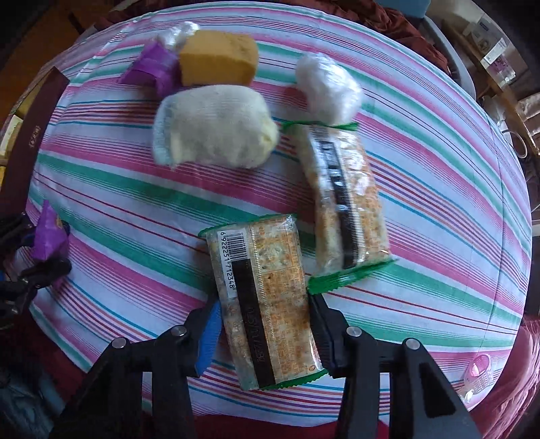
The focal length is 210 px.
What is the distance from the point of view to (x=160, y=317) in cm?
11.2

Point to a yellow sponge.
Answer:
[217, 57]

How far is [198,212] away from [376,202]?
0.104m

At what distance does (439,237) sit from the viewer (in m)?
0.125

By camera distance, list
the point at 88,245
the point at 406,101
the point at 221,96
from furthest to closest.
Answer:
the point at 406,101, the point at 88,245, the point at 221,96

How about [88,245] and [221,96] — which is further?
[88,245]

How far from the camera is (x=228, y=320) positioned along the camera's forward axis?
99 millimetres

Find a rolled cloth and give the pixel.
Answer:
[212,126]

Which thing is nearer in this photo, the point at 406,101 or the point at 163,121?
the point at 163,121

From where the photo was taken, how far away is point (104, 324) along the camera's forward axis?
10.8cm

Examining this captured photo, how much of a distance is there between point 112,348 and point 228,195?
0.103m

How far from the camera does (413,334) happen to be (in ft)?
0.378

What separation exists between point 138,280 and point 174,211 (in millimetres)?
51

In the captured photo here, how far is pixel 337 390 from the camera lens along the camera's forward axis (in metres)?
0.110

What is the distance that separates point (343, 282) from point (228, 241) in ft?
0.212

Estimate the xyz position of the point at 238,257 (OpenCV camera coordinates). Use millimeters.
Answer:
(-14, 11, 103)

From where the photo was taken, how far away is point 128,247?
117 mm

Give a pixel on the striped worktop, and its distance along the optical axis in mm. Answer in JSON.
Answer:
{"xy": [438, 188], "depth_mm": 129}

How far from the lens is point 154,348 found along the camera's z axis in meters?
0.061

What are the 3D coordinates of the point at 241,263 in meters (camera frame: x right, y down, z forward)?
(-0.012, 0.014, 0.103)
